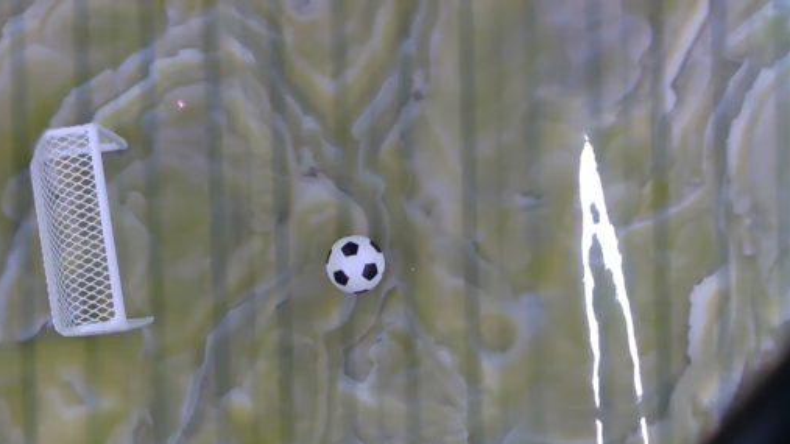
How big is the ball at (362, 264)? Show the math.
True size ≈ 3.4 cm
Edge pixels: (326, 264), (384, 264)
Apparent size = 384 − 326 = 58 px
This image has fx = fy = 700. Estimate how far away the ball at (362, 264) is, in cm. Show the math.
Depth = focal length × true size ÷ apparent size = 700 × 3.4 ÷ 58 = 41.0 cm
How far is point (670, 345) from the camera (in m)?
0.448
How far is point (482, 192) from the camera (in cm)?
44.4
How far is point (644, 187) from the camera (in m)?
0.446
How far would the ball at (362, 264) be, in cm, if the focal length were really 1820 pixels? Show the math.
Depth = focal length × true size ÷ apparent size = 1820 × 3.4 ÷ 58 = 106.7 cm
